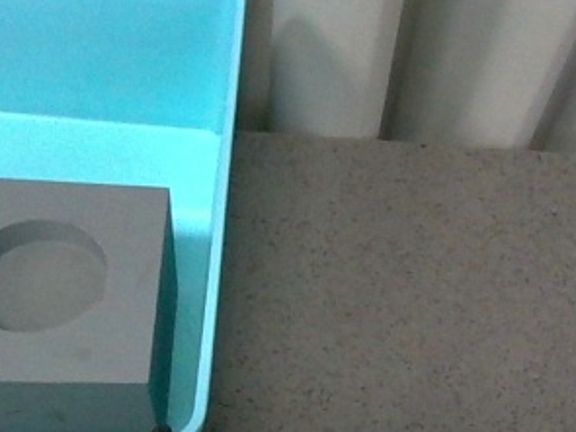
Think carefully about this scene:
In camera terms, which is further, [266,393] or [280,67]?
[280,67]

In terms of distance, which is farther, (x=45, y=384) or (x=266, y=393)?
(x=266, y=393)

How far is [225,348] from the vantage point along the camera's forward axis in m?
0.38

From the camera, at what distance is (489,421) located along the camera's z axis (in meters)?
0.37

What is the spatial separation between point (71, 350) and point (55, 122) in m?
0.20

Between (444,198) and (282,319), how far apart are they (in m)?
0.13

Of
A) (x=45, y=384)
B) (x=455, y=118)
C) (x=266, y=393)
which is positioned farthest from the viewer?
(x=455, y=118)

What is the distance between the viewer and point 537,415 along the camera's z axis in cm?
37.0

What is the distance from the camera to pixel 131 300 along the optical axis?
304mm

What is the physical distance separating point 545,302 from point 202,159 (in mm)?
208

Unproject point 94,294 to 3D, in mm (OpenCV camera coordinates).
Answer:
(-74, 31, 315)

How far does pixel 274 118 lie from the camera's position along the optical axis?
492 mm

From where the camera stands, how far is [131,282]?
30.9cm

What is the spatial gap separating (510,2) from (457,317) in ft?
0.58

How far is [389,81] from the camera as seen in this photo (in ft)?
1.56

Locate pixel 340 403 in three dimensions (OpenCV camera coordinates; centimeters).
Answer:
(2.5, 9.0, 36.9)

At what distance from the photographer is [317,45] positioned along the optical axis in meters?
0.44

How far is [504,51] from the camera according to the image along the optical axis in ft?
1.46

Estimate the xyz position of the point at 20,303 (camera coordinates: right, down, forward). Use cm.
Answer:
(-10.0, 3.4, 31.4)

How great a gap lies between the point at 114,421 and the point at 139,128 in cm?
20.2

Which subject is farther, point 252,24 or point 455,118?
point 455,118

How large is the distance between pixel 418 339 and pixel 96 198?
17.1 cm

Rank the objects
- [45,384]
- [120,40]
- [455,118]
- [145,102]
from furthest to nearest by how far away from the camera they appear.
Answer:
[455,118] > [145,102] > [120,40] > [45,384]
